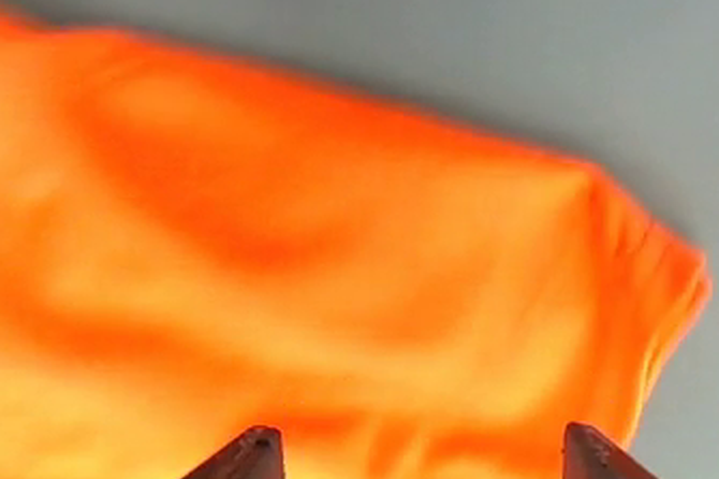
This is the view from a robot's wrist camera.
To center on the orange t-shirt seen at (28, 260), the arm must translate left.
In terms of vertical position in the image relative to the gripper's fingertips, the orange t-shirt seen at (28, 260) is further up.
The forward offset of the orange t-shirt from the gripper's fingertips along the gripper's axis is 3.3 in.
